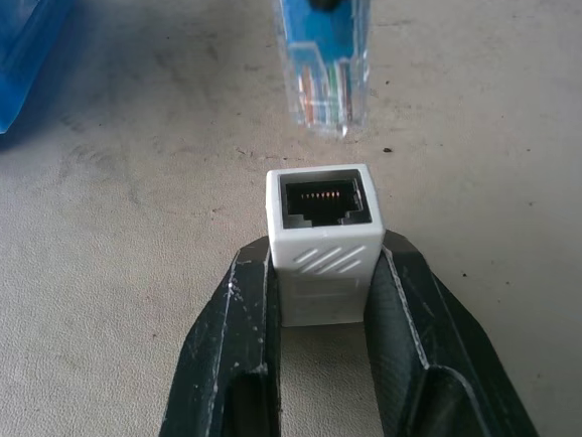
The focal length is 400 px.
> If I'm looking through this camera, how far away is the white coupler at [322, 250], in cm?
About 7.1 cm.
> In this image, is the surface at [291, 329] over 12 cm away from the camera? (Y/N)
N
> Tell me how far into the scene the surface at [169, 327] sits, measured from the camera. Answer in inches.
Its depth is about 3.7 in.
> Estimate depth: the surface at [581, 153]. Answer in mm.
Estimated at 119 mm.
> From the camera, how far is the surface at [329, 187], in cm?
The depth is 7.2 cm.
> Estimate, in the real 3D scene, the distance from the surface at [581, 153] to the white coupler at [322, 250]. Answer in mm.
Estimated: 98 mm.
